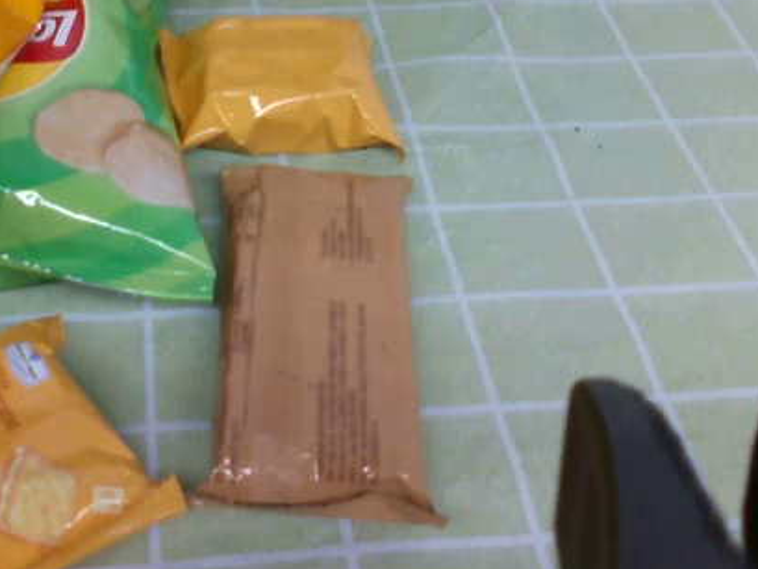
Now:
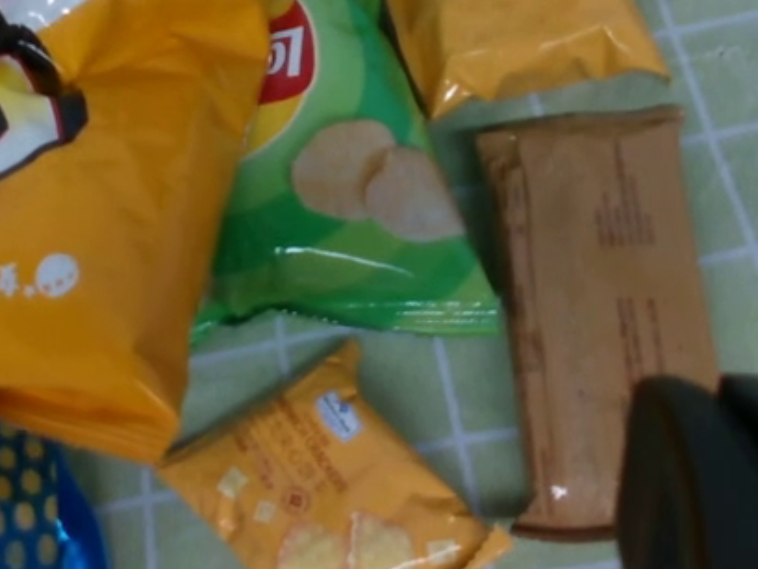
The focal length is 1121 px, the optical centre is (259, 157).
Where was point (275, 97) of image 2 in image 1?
[33, 59]
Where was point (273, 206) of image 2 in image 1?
[8, 145]
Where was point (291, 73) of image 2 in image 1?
[57, 43]
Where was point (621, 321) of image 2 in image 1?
[331, 319]
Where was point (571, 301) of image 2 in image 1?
[287, 297]
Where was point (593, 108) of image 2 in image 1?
[334, 170]
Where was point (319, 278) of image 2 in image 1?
[40, 221]
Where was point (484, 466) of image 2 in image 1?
[171, 452]
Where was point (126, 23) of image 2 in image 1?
out of view
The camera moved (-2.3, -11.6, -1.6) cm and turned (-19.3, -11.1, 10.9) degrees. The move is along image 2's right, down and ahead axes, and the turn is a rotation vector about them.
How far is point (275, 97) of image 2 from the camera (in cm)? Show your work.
Match in image 1: (33, 59)
Lens distortion: small
Corrected for the turn = (33, 59) rotated by (19.3, 11.1, -10.9) degrees = (191, -312)
Disparity in y = -312 − 97 = -409 px
Pixels from centre = -312 − 157 = -469 px
Depth = (focal length × move down − pixels from centre × move ahead) / disparity = (1121 × (-11.6) − (-469) × (-1.6)) / (-409) = (-13003.6 − 750.4) / (-409) = -13754 / (-409) = 33.6 cm
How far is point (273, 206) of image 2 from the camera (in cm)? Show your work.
Match in image 1: (8, 145)
Lens distortion: small
Corrected for the turn = (8, 145) rotated by (19.3, 11.1, -10.9) degrees = (188, -213)
Disparity in y = -213 − 206 = -419 px
Pixels from centre = -213 − 157 = -370 px
Depth = (focal length × move down − pixels from centre × move ahead) / disparity = (1121 × (-11.6) − (-370) × (-1.6)) / (-419) = (-13003.6 − 592) / (-419) = -13595.6 / (-419) = 32.4 cm
